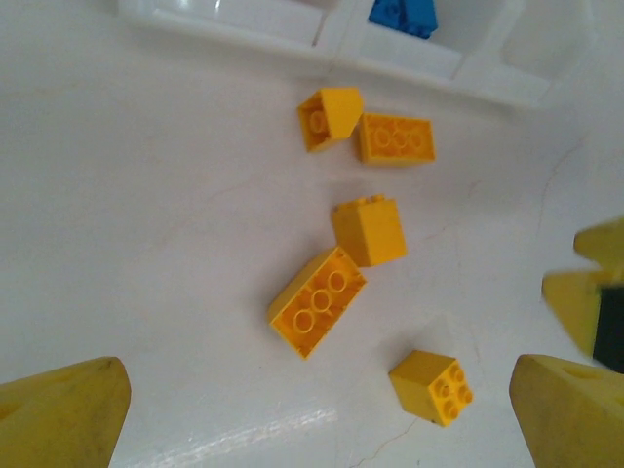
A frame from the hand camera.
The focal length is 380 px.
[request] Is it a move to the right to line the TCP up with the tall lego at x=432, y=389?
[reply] yes
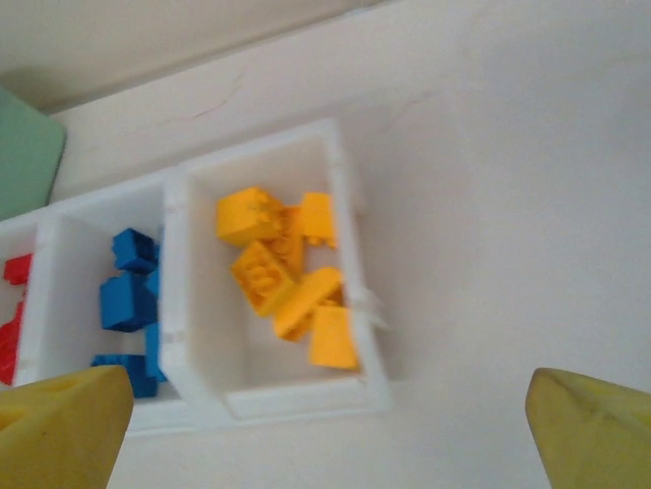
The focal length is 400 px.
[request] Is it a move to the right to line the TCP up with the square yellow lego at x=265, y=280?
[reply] no
